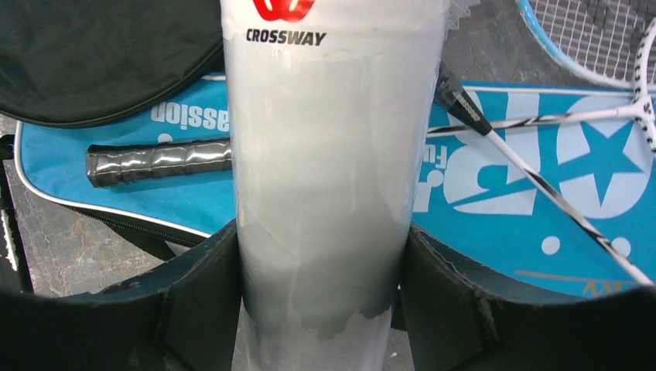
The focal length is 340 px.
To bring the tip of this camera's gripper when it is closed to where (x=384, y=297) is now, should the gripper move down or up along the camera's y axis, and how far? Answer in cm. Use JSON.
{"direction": "down", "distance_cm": 2.2}

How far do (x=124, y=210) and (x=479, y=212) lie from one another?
0.889 ft

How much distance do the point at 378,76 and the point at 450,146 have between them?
203 millimetres

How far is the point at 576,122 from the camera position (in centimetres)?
26.8

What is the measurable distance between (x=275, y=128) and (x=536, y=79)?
0.289 m

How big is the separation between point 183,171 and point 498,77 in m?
0.263

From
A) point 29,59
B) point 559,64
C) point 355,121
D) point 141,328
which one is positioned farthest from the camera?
point 559,64

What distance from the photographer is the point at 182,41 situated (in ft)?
0.742

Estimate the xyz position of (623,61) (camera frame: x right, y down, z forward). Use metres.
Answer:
(0.250, -0.105, 0.279)

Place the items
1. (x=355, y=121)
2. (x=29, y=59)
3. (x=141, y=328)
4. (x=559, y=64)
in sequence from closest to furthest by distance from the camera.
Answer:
(x=141, y=328) → (x=355, y=121) → (x=29, y=59) → (x=559, y=64)

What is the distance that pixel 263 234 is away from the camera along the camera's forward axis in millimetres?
102

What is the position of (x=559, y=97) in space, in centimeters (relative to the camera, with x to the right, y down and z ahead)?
(19.0, -7.3, 27.1)

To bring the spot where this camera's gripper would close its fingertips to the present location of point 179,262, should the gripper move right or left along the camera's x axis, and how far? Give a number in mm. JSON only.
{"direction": "left", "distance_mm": 40}

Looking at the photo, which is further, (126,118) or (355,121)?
(126,118)

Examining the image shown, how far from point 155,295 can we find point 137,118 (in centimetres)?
21.3

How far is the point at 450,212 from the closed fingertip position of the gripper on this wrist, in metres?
0.156

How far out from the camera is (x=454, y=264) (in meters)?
0.091

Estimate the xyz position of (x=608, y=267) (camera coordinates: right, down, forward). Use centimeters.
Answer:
(23.8, 6.8, 28.0)

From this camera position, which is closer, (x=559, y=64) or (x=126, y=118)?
(x=126, y=118)

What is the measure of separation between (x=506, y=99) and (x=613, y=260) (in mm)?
166

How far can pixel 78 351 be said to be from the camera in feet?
0.161

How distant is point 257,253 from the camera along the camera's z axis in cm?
10.6

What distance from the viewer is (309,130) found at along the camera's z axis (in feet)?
0.274

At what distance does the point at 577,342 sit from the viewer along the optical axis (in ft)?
0.148

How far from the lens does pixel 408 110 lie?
88 millimetres

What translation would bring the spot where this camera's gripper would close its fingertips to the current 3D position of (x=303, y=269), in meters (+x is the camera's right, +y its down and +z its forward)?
(-0.005, 0.008, -0.048)

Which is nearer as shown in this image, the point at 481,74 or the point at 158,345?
the point at 158,345
